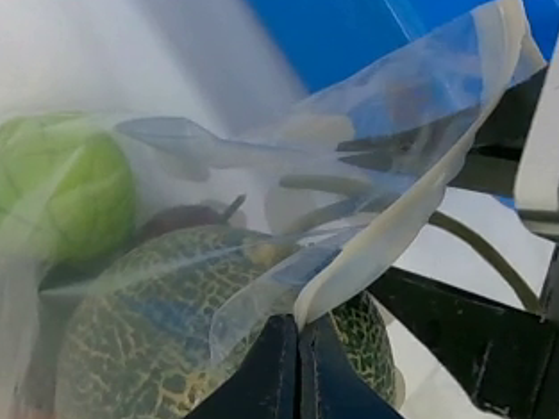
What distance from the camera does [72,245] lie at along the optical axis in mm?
310

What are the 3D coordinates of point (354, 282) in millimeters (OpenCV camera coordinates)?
(16, 16, 149)

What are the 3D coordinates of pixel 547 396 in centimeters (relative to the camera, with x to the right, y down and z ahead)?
(5.8, 4.1, 14.7)

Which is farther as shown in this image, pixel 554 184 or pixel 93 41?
pixel 93 41

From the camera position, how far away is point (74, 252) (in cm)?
31.2

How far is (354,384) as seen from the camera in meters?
0.10

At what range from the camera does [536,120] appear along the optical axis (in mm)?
148

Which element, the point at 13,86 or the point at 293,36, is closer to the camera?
the point at 13,86

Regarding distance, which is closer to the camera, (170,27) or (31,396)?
(31,396)

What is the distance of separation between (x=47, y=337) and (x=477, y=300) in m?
0.23

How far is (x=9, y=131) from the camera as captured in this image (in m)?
0.33

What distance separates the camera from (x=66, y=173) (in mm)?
308

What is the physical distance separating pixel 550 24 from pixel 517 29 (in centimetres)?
38.5

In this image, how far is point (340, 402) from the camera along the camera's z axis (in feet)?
0.31

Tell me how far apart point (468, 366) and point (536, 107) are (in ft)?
0.21

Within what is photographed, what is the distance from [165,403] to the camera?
0.19 metres

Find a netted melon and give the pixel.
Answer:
[161,343]

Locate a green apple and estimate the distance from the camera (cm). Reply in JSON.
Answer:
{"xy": [59, 180], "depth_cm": 30.6}

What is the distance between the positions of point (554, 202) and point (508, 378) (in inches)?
1.69
